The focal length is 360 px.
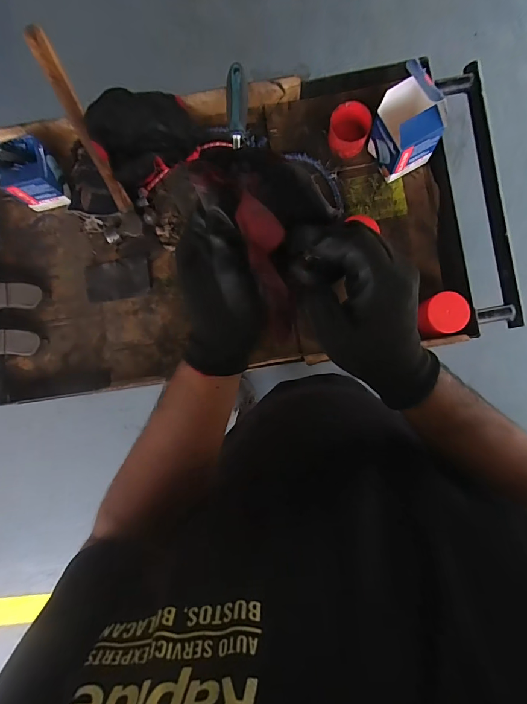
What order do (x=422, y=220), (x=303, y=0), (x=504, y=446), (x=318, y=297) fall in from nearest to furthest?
(x=318, y=297) → (x=504, y=446) → (x=422, y=220) → (x=303, y=0)

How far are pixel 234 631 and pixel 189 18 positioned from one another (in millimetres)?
2407

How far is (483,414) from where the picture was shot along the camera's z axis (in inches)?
11.80

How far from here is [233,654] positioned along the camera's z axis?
6.32 inches

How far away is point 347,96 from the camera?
0.637 m

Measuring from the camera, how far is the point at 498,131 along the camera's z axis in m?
1.697

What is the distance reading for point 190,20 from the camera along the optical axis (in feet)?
5.775

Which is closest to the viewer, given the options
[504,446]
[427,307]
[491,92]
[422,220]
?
[504,446]

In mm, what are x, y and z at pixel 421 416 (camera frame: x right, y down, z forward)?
(128, 52, 289)

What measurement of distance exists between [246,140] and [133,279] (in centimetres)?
31.6

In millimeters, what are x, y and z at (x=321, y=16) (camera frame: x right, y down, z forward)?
(253, -1458, 1555)

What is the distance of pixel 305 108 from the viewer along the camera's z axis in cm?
64.5

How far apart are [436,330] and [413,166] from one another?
28.4 cm

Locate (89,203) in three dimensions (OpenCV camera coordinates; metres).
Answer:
(-0.318, -0.270, 0.652)

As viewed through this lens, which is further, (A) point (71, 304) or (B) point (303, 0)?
(B) point (303, 0)

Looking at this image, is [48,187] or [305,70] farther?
[305,70]

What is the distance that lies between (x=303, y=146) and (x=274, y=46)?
4.886ft

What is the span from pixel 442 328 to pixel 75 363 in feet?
2.011

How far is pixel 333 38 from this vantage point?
1.573 meters

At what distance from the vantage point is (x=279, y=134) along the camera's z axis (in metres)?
0.634

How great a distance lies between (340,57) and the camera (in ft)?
5.209

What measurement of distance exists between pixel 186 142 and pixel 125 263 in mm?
238

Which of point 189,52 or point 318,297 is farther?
point 189,52
